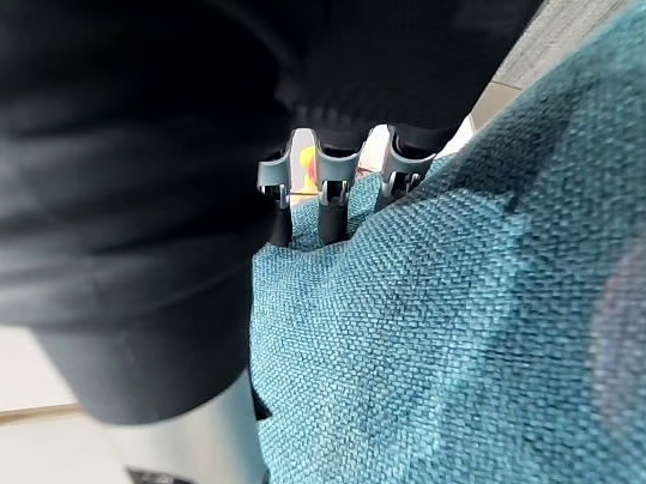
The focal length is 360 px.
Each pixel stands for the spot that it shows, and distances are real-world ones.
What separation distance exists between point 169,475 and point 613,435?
0.082m

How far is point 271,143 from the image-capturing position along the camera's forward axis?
61 millimetres

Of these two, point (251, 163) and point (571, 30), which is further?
point (571, 30)

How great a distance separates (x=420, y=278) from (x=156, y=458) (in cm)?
7.7

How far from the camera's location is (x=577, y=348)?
7.7 centimetres

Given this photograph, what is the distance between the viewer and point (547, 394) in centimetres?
7.8

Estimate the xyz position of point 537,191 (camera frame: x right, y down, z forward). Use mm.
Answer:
(54, -13, 95)

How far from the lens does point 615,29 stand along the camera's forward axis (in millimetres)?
98

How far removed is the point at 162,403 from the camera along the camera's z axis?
59mm

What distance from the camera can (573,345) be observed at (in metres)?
0.077

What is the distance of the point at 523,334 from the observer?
3.39 inches

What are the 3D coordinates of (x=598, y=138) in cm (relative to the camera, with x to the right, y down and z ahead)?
(6.3, -2.4, 8.9)

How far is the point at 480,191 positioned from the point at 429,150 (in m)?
0.018

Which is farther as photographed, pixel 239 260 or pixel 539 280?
pixel 539 280

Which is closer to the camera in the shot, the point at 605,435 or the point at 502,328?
the point at 605,435

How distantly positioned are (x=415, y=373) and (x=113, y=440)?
7.4 centimetres

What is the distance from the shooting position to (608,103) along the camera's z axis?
0.090m

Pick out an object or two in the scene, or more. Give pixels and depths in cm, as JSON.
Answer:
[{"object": "blue cloth", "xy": [468, 325], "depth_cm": 9.5}]
